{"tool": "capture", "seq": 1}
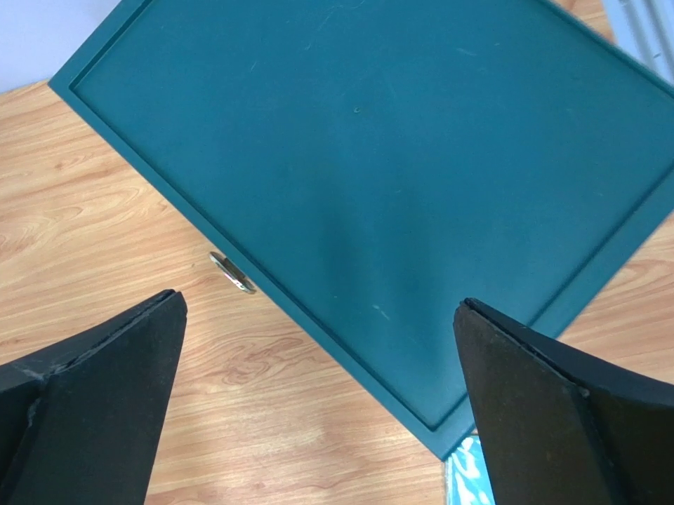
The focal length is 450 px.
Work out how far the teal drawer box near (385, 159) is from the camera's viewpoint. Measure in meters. 0.263 m
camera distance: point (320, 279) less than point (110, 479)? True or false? false
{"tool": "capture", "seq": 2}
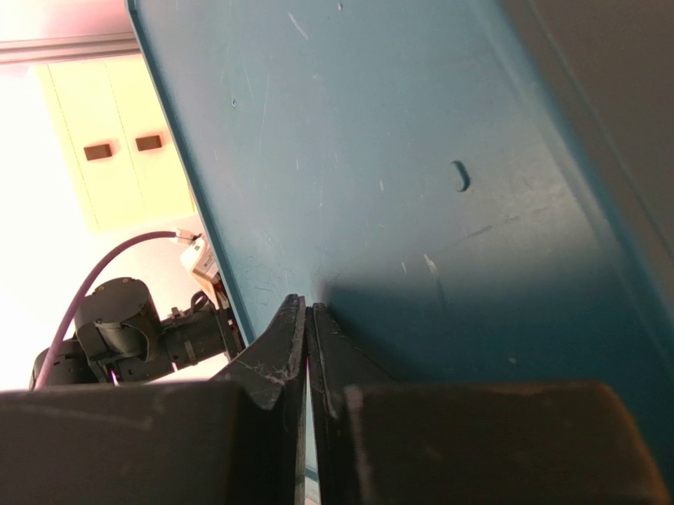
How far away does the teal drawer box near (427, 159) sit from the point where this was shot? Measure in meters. 0.080 m
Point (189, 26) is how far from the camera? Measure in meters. 0.197 m
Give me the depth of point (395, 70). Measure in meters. 0.082 m
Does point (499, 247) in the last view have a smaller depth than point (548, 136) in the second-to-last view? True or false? true
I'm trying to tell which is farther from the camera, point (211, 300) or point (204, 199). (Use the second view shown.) point (211, 300)
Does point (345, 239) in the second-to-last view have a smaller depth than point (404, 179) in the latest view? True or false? false
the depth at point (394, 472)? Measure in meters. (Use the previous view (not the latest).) 0.396 m
